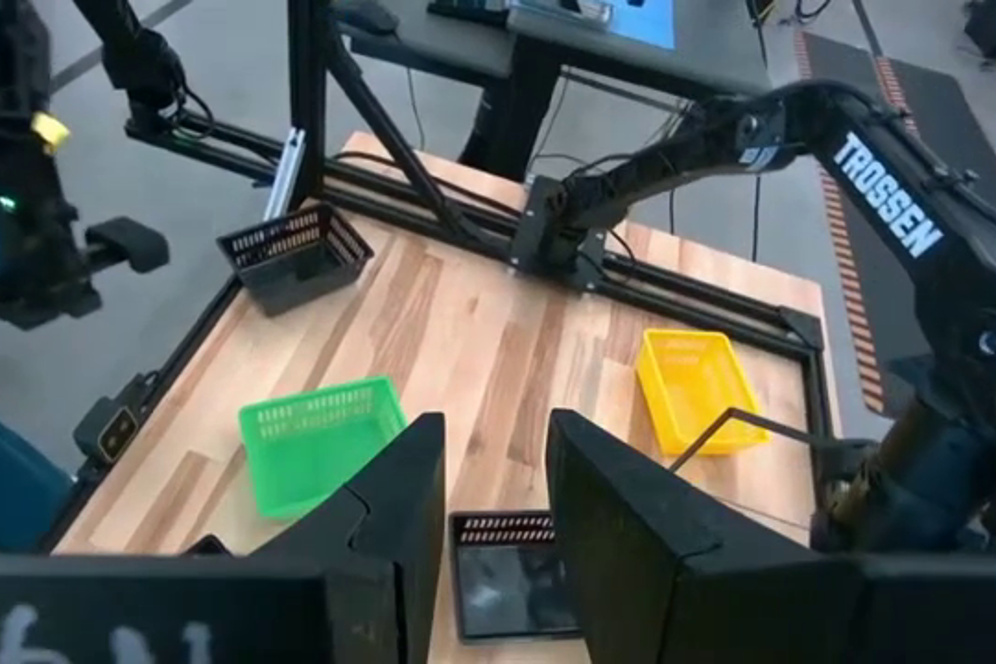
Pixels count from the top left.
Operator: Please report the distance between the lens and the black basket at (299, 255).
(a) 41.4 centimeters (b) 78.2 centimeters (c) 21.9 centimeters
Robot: b
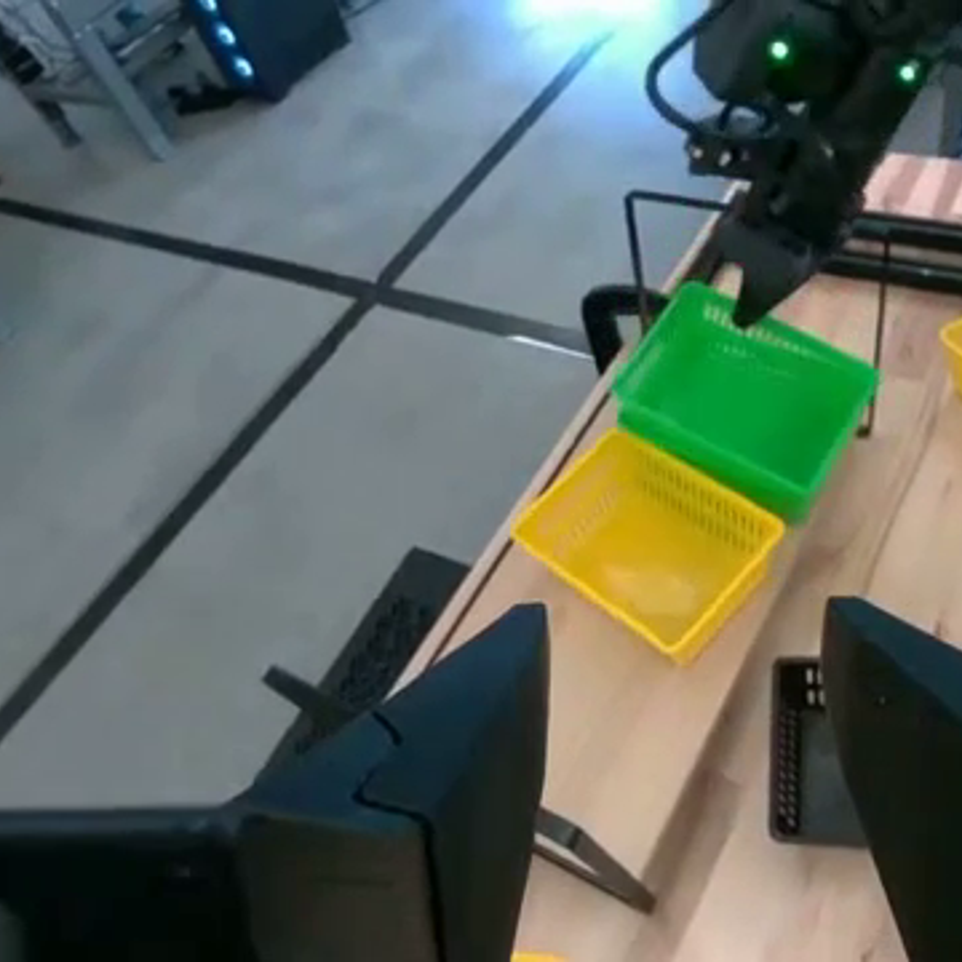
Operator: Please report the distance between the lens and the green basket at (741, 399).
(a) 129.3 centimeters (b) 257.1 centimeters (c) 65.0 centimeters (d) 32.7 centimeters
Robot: c
